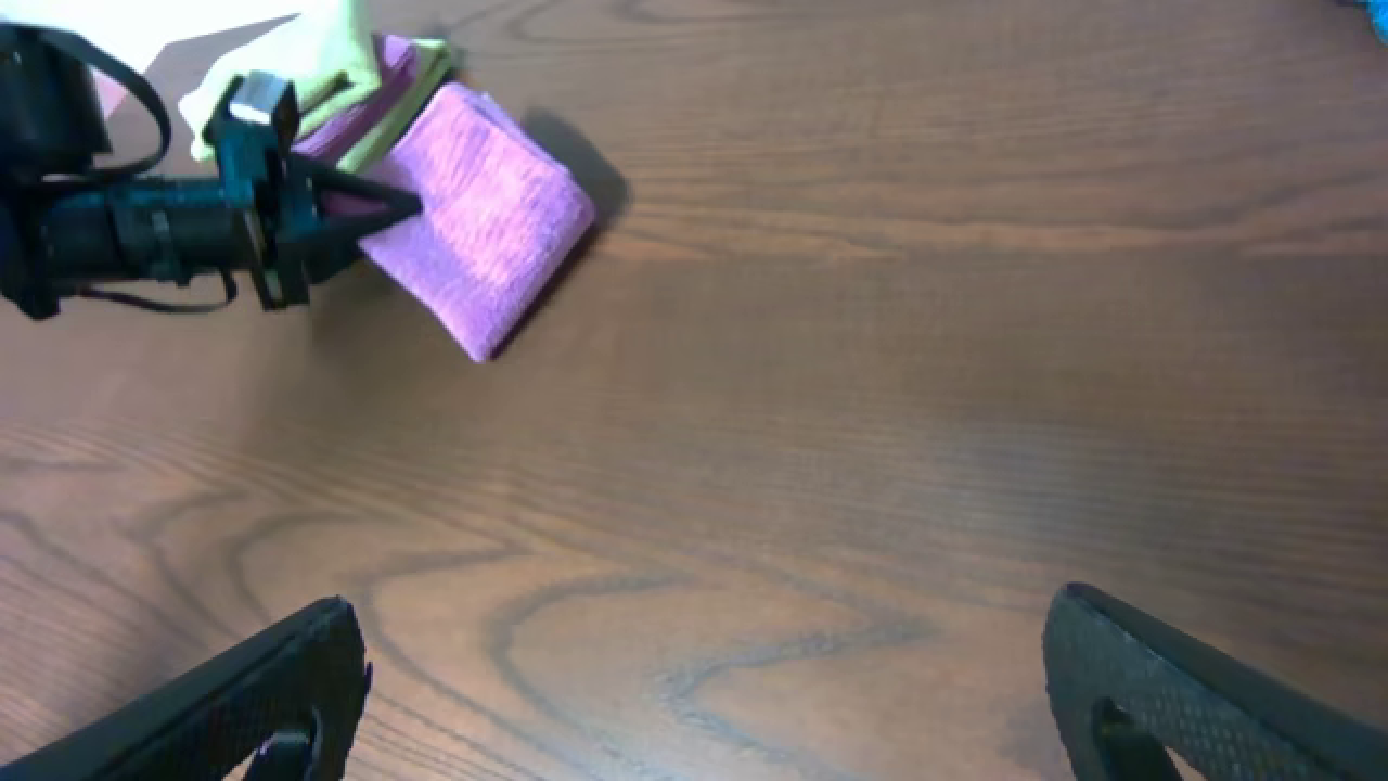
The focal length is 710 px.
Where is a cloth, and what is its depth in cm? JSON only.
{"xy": [473, 252], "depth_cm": 41.3}
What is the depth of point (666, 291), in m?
0.400
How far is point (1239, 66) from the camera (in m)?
0.338
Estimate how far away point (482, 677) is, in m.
0.331
